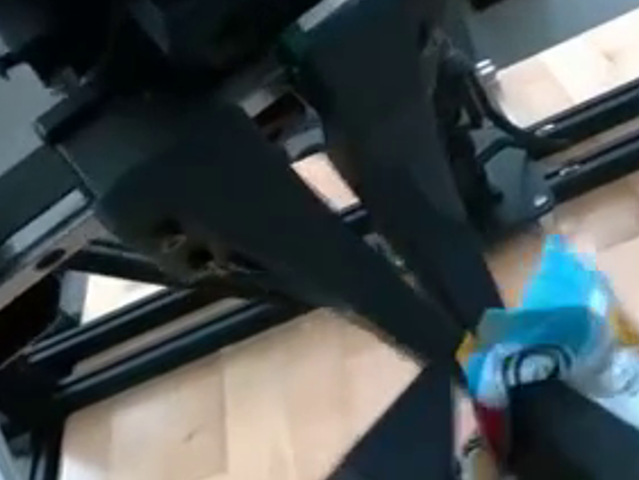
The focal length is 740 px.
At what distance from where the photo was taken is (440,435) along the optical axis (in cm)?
7.9

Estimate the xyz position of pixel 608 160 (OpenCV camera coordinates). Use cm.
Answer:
(20.7, -5.7, 51.4)

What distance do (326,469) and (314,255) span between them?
1.162ft

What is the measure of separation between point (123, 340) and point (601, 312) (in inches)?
21.98

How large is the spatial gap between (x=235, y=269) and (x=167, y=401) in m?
0.446

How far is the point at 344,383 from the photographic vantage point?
502 mm

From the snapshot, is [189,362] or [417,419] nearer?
[417,419]

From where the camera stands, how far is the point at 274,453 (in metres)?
0.487

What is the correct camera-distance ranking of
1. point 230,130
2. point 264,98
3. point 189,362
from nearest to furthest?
point 230,130 < point 264,98 < point 189,362

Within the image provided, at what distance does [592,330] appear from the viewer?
0.326 feet

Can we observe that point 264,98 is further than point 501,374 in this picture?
Yes

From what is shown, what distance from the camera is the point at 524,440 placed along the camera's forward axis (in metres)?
0.092

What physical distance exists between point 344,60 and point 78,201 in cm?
5.8

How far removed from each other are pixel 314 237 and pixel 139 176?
3.1 centimetres

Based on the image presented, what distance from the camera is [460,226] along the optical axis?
5.43 inches

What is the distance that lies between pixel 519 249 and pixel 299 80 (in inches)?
15.77

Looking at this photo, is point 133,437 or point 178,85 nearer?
point 178,85

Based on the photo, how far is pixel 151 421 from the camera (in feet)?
1.835

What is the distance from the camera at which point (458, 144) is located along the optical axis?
0.504 m

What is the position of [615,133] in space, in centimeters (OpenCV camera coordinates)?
(22.2, -8.0, 53.7)

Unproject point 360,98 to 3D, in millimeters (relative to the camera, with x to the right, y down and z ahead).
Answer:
(8, -25, 135)

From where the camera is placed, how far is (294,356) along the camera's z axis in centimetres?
54.0

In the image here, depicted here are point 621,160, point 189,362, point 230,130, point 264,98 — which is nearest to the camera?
point 230,130
